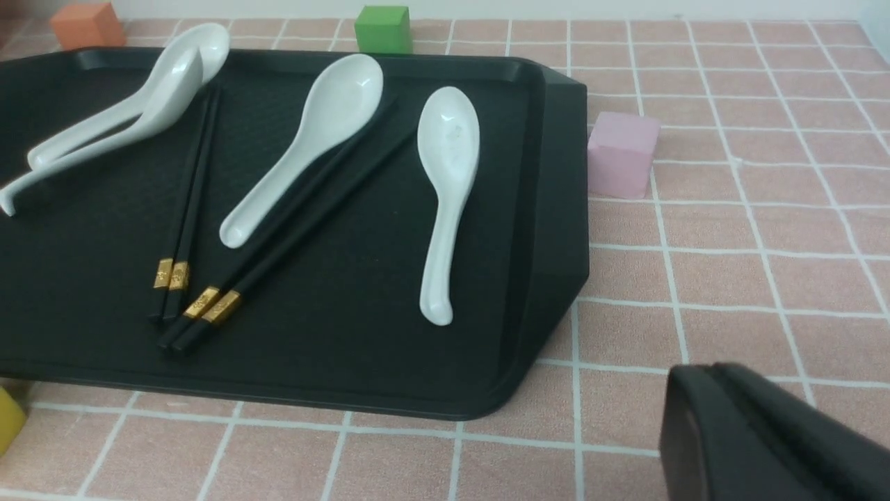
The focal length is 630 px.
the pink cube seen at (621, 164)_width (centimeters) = 3.5
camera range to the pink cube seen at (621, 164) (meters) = 0.355
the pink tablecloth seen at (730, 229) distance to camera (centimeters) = 34.6
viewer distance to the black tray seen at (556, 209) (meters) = 0.316
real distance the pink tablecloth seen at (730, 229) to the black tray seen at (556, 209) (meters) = 0.104
